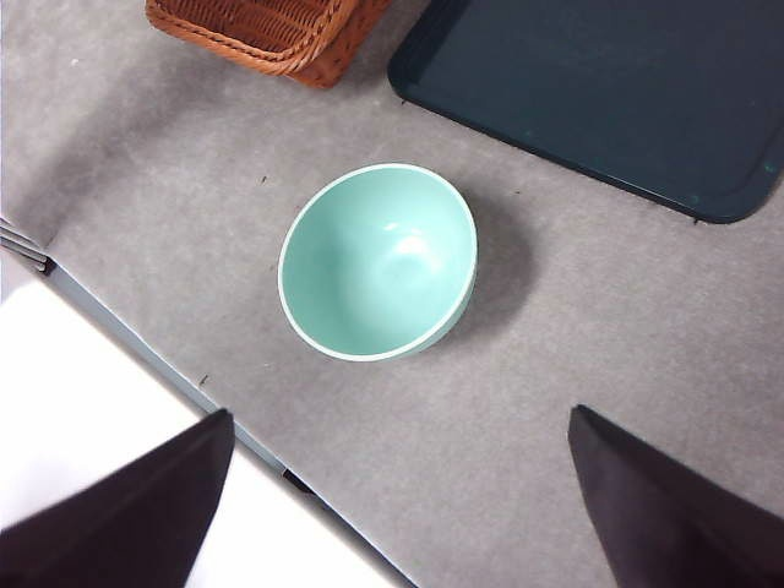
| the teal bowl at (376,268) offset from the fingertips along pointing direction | 0.242 m. |
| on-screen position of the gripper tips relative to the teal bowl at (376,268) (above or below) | Below. |
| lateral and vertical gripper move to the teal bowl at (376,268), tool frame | 0.017 m left; 0.046 m down. |
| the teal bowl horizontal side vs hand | Left. |
